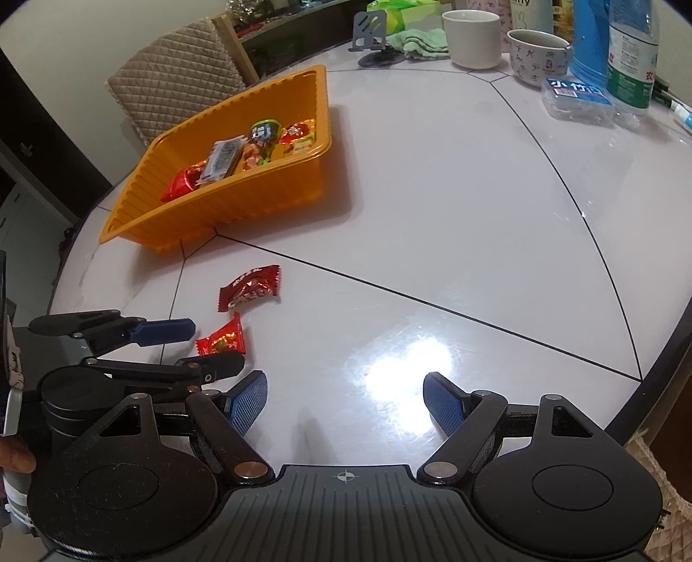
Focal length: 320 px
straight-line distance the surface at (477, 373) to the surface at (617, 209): 8.0 in
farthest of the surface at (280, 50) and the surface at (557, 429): the surface at (280, 50)
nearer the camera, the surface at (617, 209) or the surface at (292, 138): the surface at (617, 209)
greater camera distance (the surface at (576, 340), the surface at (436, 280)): the surface at (436, 280)
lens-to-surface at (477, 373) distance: 7.3 in
